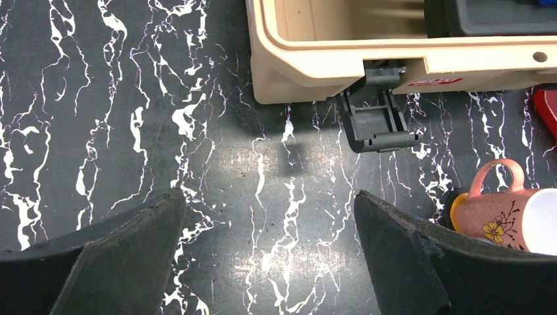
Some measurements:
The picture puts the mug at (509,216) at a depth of 0.299 metres.
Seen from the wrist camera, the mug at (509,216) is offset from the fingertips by 0.254 metres right.
